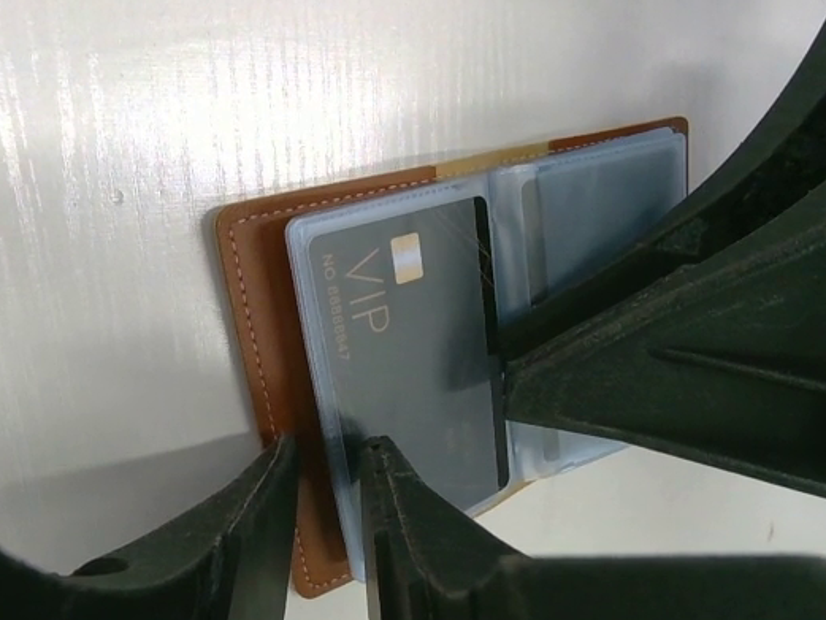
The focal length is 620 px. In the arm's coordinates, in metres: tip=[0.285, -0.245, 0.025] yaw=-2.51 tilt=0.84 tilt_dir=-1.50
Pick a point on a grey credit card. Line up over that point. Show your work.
Grey credit card: pixel (403, 284)
Spot straight below the gripper: (314, 445)
Offset right in the image ≈ 0.023 m
Offset up in the image ≈ 0.039 m
Image right, in the arm's axes = (cos(yaw), sin(yaw)) = (cos(-2.51), sin(-2.51)) = (-0.807, -0.590)
Image up, in the arm's axes = (-sin(yaw), cos(yaw)) = (0.590, -0.807)
Move = offset right × image right + offset up × image up = 0.023 × (-0.807, -0.590) + 0.039 × (0.590, -0.807) = (0.004, -0.045) m
New position = tip + move = (0.285, -0.245) + (0.004, -0.045) = (0.289, -0.290) m
Length of the move = √(0.004² + (-0.045)²) = 0.045 m
Already lined up (within 0.02 m)? 0.045 ≥ 0.02, so no
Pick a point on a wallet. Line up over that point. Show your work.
Wallet: pixel (252, 225)
Spot straight below the gripper: (314, 445)
Offset right in the image ≈ -0.015 m
Offset up in the image ≈ 0.053 m
Image right, in the arm's axes = (cos(yaw), sin(yaw)) = (cos(-2.51), sin(-2.51)) = (-0.807, -0.590)
Image up, in the arm's axes = (-sin(yaw), cos(yaw)) = (0.590, -0.807)
Move = offset right × image right + offset up × image up = -0.015 × (-0.807, -0.590) + 0.053 × (0.590, -0.807) = (0.043, -0.034) m
New position = tip + move = (0.285, -0.245) + (0.043, -0.034) = (0.328, -0.279) m
Length of the move = √(0.043² + (-0.034)²) = 0.055 m
Already lined up (within 0.02 m)? 0.055 ≥ 0.02, so no
